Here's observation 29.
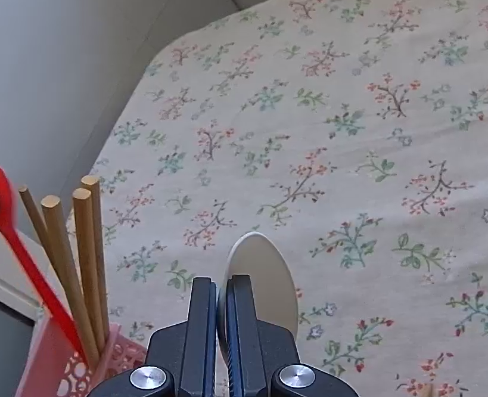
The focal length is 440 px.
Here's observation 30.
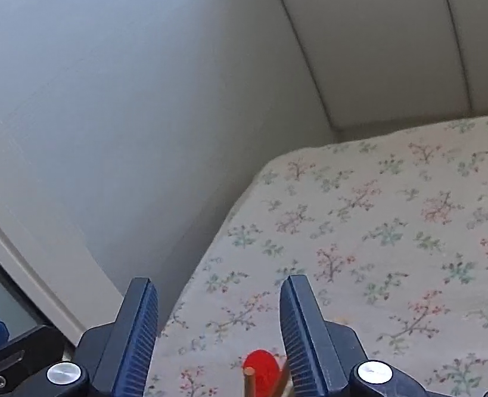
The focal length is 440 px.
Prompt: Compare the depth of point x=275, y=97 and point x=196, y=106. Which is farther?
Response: The farther one is point x=275, y=97.

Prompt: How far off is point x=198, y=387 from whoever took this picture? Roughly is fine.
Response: That's 43 cm.

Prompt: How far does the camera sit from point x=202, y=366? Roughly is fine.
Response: Looks like 45 cm.

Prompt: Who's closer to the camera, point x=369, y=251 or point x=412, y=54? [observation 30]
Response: Point x=369, y=251.

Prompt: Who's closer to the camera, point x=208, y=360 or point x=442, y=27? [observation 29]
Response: Point x=208, y=360.

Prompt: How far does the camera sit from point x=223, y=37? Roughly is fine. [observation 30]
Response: Close to 81 cm.

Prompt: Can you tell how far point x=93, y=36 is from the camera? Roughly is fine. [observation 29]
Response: The depth is 68 cm.

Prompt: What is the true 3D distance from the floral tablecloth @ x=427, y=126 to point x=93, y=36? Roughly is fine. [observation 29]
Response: approx 57 cm

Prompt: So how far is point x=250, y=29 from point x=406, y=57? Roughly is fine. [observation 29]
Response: 24 cm or so.

